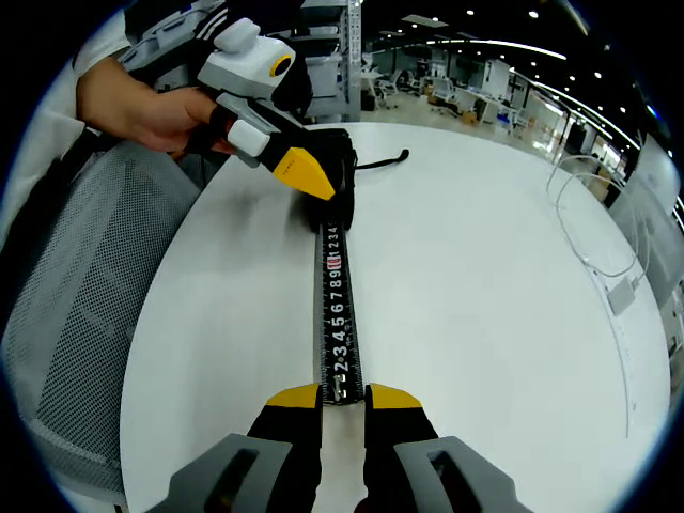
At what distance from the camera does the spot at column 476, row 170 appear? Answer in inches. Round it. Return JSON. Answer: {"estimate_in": 12}
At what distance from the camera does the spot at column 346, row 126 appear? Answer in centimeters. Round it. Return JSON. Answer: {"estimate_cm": 43}
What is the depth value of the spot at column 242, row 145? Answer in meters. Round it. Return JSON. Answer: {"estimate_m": 0.14}
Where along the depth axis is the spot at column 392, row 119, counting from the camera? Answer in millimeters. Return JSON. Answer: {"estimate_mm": 2577}
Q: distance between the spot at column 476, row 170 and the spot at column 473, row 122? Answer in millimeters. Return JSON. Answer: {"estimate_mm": 4123}
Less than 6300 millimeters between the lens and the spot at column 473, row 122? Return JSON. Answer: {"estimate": true}
